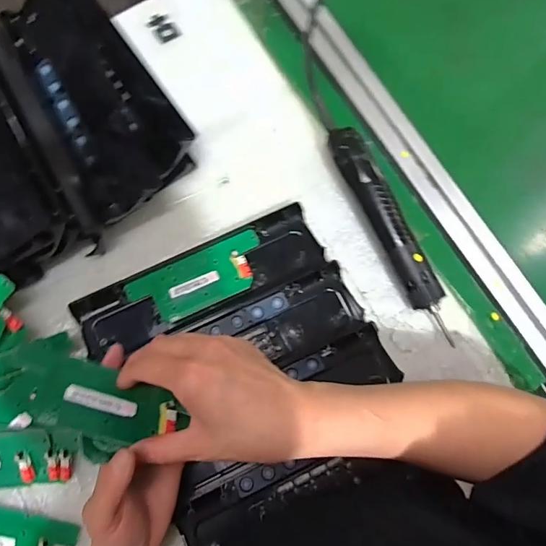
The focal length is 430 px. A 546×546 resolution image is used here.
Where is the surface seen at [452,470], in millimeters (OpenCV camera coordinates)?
(119, 132, 290)

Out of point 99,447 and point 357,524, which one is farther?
point 357,524

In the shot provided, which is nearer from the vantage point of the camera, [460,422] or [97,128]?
[460,422]

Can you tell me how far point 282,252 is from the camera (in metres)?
0.44

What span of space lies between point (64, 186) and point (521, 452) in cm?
41.4

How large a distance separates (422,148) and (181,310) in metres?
0.32

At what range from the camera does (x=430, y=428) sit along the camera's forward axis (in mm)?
286

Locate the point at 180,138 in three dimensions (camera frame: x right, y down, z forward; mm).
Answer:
(-89, -128, 413)

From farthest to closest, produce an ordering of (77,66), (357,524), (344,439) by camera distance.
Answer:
1. (77,66)
2. (357,524)
3. (344,439)

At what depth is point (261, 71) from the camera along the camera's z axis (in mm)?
507

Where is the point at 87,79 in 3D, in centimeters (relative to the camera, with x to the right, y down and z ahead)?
(-18.6, -19.3, 43.0)

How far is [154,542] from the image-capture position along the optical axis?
0.30 m

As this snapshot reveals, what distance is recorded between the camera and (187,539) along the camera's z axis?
0.36 m

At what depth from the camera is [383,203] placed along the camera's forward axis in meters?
0.44

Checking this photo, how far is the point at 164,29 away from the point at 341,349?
0.42 meters

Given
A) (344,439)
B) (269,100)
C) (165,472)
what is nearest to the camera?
(344,439)

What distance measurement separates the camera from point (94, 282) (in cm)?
42.4

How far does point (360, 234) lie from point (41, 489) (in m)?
0.39

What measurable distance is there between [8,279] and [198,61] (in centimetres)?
32.2

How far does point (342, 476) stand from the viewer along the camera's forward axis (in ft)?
1.28

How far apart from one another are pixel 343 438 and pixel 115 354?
0.574ft

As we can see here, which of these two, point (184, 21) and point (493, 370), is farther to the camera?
point (184, 21)

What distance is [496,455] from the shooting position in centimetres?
29.3
